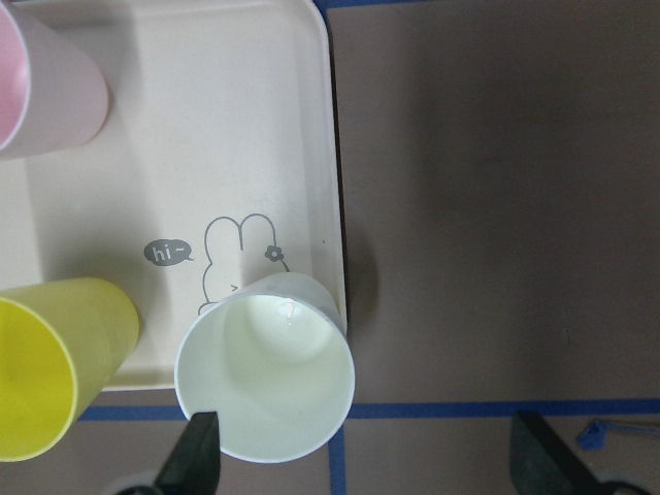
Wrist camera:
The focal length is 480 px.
the tray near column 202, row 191 position wrt fingertips ... left by 0.088m, up by 0.077m, forward by 0.123m
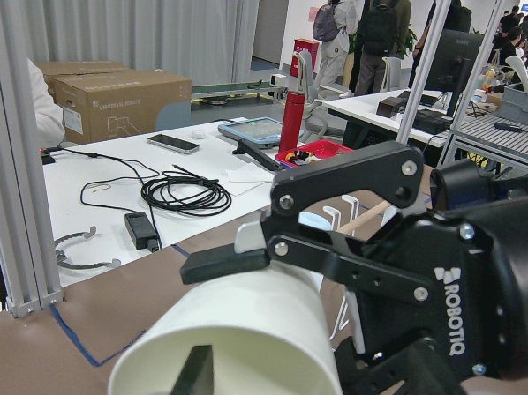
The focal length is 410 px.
the white cup near column 260, row 317 position wrt fingertips ... left by 0.020m, up by 0.029m, back by 0.032m
